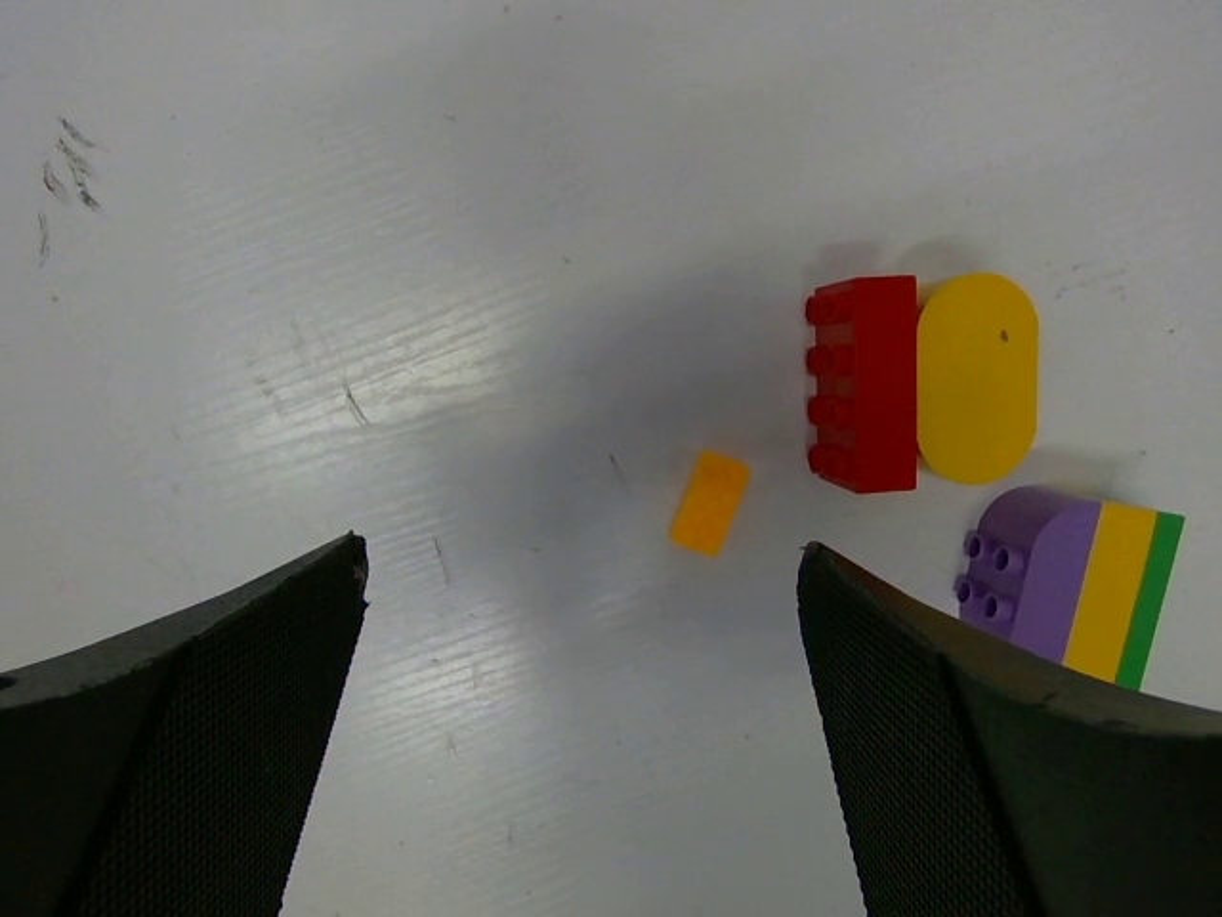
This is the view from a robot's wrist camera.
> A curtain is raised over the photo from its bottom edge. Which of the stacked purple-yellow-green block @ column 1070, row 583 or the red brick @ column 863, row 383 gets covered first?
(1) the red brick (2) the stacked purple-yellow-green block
2
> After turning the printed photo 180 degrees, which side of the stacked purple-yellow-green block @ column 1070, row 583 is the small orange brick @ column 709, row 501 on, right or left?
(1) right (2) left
1
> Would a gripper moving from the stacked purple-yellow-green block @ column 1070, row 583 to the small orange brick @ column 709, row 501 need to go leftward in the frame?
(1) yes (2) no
1
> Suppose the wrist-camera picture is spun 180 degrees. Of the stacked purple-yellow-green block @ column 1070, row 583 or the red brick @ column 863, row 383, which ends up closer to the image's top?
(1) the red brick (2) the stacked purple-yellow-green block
2
